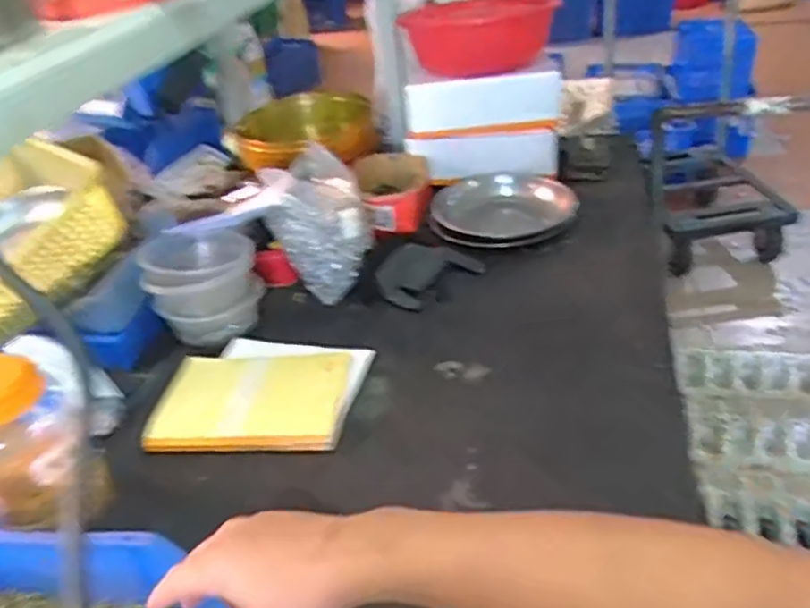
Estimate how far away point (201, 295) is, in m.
0.828
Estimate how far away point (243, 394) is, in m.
0.776
